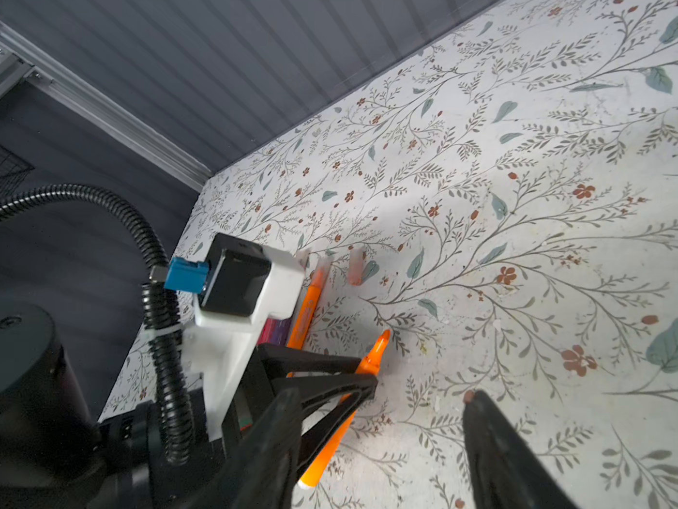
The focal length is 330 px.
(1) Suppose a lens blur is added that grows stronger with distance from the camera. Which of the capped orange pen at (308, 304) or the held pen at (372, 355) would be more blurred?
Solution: The capped orange pen
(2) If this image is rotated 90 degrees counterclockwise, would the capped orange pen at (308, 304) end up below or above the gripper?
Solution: Below
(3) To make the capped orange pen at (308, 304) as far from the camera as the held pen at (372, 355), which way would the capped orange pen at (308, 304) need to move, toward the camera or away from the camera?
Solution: Toward the camera
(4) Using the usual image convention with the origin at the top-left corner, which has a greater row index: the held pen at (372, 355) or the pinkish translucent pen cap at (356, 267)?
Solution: The held pen
